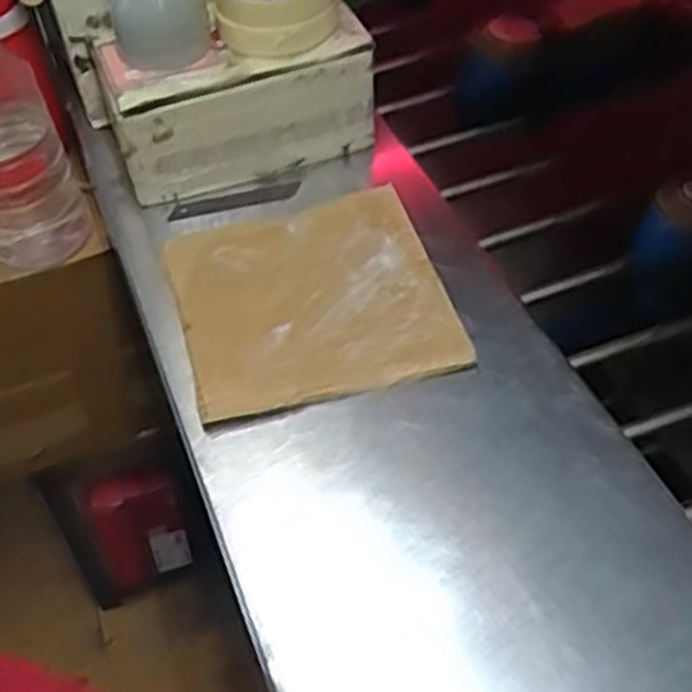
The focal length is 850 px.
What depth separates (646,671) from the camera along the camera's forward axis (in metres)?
0.41

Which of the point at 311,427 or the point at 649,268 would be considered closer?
the point at 311,427

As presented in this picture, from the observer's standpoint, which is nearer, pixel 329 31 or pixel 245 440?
pixel 245 440

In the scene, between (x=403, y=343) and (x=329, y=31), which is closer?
(x=403, y=343)

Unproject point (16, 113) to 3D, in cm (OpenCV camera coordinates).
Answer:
(-25.8, -18.2, 65.3)

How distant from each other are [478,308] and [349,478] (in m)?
0.15

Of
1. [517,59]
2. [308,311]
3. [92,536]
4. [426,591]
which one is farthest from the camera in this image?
[92,536]

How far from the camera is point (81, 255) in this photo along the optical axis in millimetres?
747

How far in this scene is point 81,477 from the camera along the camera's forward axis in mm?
994

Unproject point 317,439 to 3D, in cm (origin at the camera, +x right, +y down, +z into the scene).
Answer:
(-1.7, 5.6, 50.5)

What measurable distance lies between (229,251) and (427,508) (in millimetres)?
236

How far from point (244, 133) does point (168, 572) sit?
0.82m

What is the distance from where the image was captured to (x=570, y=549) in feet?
1.49

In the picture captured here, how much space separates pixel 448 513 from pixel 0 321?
0.47m

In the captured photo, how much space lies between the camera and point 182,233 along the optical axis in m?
0.62

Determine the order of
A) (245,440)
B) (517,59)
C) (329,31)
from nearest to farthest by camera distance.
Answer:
(245,440)
(329,31)
(517,59)

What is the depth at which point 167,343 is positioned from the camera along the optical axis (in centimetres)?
54.3

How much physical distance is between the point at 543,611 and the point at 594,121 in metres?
0.48

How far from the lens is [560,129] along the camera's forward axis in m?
0.81

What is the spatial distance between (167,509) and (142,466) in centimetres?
11.7

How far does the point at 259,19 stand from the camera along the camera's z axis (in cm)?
59.8

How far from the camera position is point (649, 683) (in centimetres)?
40.8

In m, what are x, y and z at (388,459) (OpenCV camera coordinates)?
(0.024, 0.066, 0.493)
